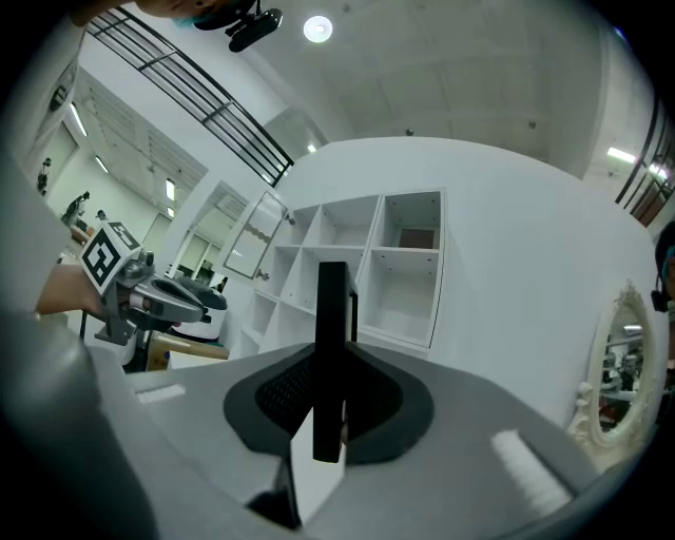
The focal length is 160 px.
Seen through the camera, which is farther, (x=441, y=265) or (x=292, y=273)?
(x=292, y=273)

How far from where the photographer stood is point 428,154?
1.14m

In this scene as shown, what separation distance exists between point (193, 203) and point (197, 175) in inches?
25.17

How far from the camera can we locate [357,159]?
1625mm

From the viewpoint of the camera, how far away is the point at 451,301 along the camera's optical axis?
65.0 centimetres

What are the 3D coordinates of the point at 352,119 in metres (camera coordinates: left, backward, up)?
(-0.418, -3.236, 3.792)

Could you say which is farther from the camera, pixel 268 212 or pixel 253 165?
pixel 253 165

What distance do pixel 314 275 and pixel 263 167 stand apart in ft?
8.39

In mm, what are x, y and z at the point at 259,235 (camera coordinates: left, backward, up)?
(514, -1004, 212)

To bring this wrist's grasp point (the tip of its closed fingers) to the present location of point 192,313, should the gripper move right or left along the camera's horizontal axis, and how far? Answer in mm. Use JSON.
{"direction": "left", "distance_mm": 197}

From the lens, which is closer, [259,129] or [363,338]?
[363,338]

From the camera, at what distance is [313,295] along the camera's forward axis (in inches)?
40.15

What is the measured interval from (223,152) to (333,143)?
1.72 m

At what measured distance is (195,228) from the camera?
415.5cm

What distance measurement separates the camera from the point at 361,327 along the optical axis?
55.8 centimetres

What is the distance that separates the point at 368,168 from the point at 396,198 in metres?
0.91

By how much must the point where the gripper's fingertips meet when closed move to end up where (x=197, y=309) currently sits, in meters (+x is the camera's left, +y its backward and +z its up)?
(0.194, -0.079, -0.008)

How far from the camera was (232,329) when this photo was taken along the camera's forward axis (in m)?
1.40

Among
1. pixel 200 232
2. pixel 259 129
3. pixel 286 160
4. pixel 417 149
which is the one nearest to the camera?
pixel 417 149

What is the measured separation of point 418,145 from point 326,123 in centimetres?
285.6

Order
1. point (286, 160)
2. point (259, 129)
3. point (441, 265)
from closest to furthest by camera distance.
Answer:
point (441, 265) < point (259, 129) < point (286, 160)

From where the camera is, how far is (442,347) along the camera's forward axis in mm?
588

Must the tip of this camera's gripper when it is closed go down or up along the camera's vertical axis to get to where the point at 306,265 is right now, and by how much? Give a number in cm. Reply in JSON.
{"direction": "up", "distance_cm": 6.5}

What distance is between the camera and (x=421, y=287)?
74.6cm

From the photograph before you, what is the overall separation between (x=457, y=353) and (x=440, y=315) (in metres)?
0.31

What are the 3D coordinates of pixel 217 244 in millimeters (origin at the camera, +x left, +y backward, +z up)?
(4239, -4924, 824)

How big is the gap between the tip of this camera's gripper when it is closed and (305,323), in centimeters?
95.0
